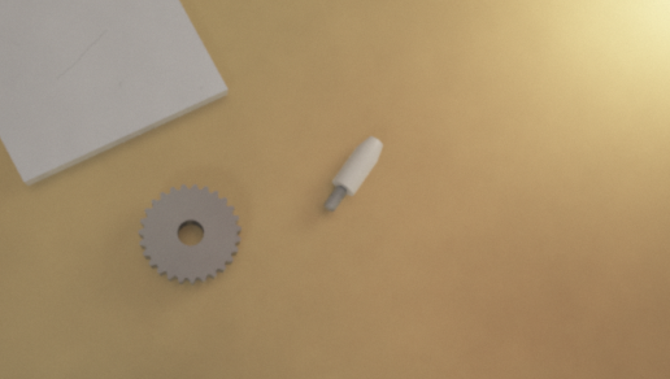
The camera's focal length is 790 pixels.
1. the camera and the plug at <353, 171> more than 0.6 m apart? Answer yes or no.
No
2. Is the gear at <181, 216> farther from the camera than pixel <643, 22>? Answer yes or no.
No
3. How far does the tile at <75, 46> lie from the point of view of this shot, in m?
Maybe 0.320 m.
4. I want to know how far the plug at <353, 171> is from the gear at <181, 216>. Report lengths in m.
Approximately 0.071 m.
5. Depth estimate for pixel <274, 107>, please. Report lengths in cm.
The camera is 33.6 cm from pixel <274, 107>.
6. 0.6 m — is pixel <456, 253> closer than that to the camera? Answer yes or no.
Yes
